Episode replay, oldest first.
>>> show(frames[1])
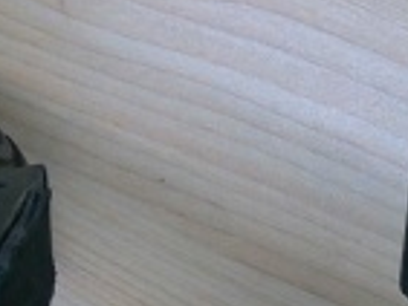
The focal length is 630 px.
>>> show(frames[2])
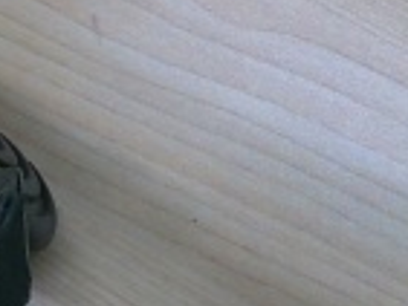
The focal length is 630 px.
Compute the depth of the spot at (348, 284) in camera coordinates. Around 169 millimeters
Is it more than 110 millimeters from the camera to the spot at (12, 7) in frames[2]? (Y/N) Y
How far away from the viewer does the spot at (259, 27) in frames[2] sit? Around 189 millimeters
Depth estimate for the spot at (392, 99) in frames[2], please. Around 184 millimeters
